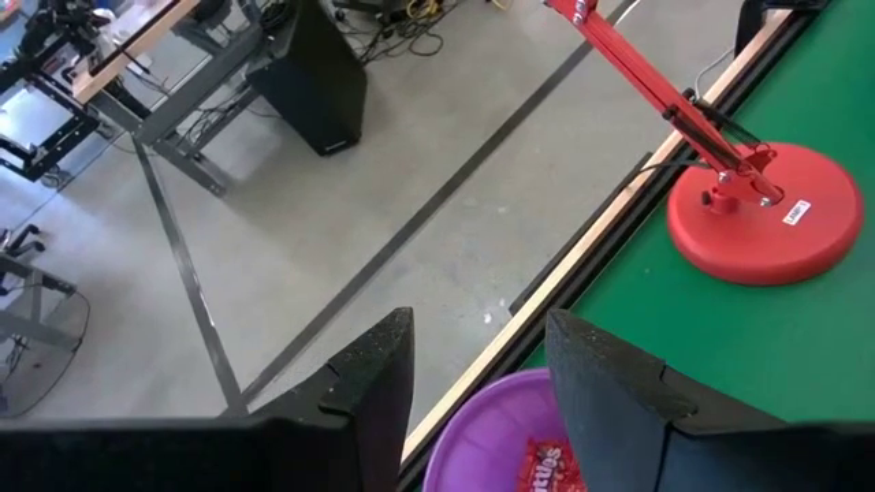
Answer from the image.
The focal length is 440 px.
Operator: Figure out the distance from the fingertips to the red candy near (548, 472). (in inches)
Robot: Approx. 11.3 in.
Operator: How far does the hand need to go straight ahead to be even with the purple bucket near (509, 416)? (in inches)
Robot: Approx. 6.3 in.
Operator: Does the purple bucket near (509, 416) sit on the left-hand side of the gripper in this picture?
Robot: No.
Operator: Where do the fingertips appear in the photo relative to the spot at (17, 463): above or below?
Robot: Above.
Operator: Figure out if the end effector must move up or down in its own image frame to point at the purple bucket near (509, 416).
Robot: Down.
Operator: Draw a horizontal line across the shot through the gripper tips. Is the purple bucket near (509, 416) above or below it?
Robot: Below.
